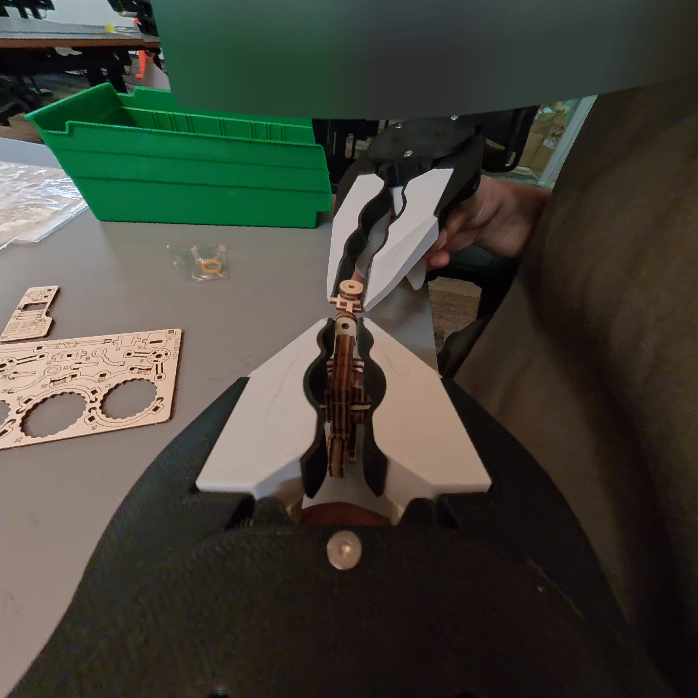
### How far away does the surface at (128, 328) sit from the point where this was shot? Answer in centimeters.
25

### What is the true 3D distance from the surface at (407, 452) to the surface at (128, 328)? Answer in centimeters.
27

### How far is the surface at (641, 538) from me, looking through this camera? Answer in centimeters.
14

### how far is it the surface at (631, 516) to the surface at (641, 538)
Answer in centimeters.
1

### nearer the camera? the surface at (679, 189) or the surface at (388, 431)
surface at (388, 431)

### What's the camera depth reading for the surface at (407, 452)? Answer in centimeters.
7

